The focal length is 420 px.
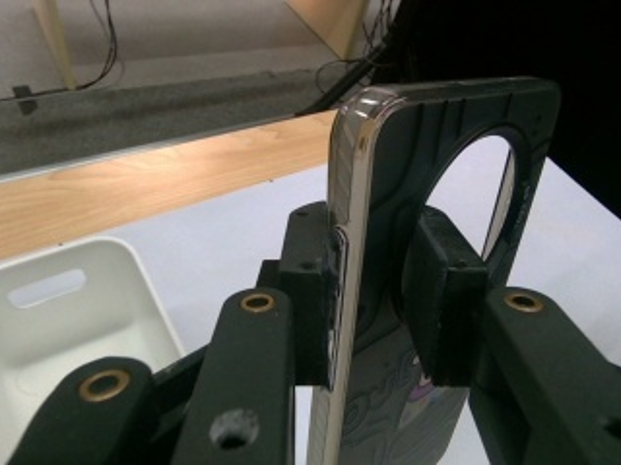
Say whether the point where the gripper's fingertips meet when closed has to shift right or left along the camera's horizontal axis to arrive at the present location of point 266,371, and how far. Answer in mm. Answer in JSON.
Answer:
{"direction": "left", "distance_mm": 19}

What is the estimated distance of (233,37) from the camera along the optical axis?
73.07 inches

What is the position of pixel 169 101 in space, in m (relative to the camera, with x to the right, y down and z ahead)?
(-0.499, -0.466, 1.498)

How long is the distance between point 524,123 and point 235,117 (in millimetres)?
1522

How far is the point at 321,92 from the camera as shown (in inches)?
68.81

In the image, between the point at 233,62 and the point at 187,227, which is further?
the point at 233,62

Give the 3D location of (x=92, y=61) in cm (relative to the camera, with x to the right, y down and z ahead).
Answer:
(-79.2, -62.5, 152.9)

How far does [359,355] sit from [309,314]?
0.023m

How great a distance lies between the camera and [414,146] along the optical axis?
81 mm

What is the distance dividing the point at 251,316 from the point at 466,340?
42mm

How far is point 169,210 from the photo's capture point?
0.418 meters

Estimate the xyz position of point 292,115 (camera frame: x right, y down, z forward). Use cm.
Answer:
(-6.9, -45.0, 161.1)

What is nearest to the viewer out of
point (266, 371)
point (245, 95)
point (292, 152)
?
point (266, 371)

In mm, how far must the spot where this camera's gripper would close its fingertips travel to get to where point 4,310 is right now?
235

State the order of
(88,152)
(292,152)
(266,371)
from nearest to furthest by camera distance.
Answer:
(266,371), (292,152), (88,152)

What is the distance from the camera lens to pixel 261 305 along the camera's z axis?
0.077m

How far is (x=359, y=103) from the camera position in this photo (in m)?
0.079

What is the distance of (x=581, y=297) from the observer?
43.7 cm

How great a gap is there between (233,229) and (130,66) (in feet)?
4.777

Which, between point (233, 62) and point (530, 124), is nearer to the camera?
point (530, 124)

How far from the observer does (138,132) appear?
137.3 centimetres

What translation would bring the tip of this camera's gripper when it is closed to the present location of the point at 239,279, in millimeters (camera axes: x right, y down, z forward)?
(-74, 35, 253)

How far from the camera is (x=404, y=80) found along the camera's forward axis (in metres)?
1.588

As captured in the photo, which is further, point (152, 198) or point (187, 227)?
point (152, 198)

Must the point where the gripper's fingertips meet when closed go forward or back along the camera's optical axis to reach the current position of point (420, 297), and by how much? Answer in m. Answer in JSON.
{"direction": "back", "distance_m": 0.026}

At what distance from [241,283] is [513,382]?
31.5 cm

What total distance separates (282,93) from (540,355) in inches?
67.69
